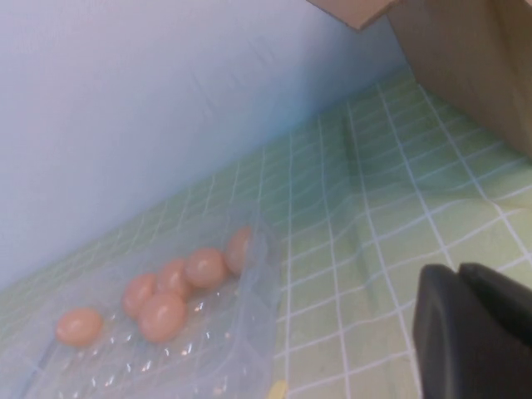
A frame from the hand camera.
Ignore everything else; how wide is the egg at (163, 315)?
Roughly 1.9 inches.
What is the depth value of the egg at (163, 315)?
About 18.7 inches.
